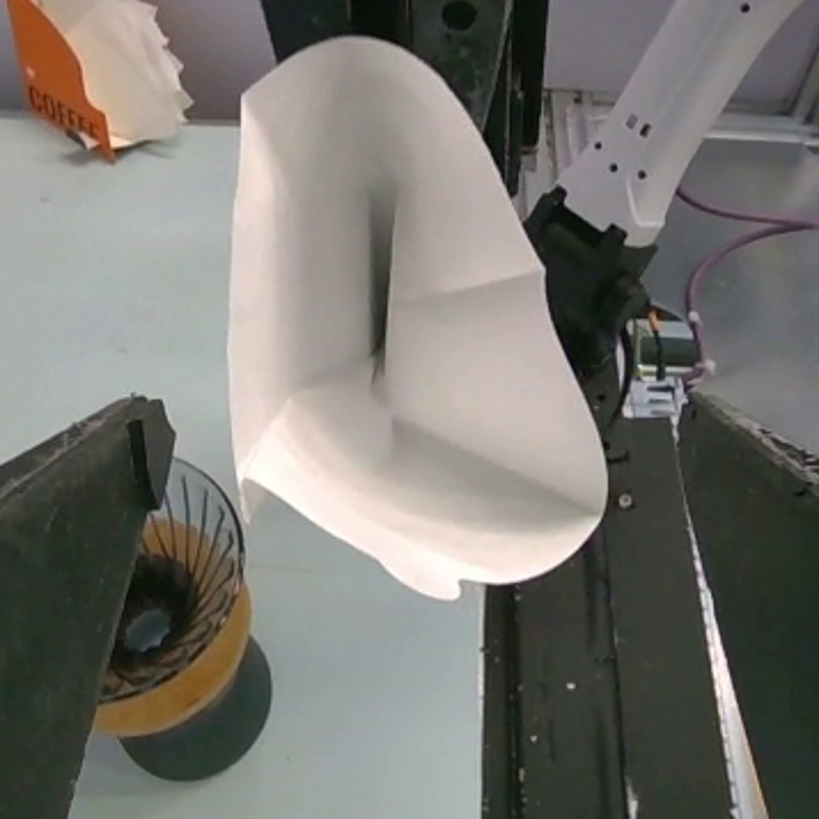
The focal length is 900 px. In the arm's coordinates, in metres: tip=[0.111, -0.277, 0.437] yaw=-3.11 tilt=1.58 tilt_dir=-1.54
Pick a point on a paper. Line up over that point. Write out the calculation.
Paper: pixel (409, 407)
Spot straight below the gripper: (413, 548)
Error right in the image ≈ -0.001 m
Error up in the image ≈ 0.032 m
Image right, in the arm's axes = (cos(yaw), sin(yaw)) = (cos(-3.11), sin(-3.11)) = (-1.000, -0.032)
Image up, in the arm's axes = (-sin(yaw), cos(yaw)) = (0.032, -1.000)
Move = error right × image right + error up × image up = -0.001 × (-1.000, -0.032) + 0.032 × (0.032, -1.000) = (0.002, -0.032) m
New position = tip + move = (0.111, -0.277) + (0.002, -0.032) = (0.113, -0.309) m
Length of the move = √(0.002² + (-0.032)²) = 0.032 m
Lined up to begin with (within 0.02 m)? 0.032 ≥ 0.02, so no
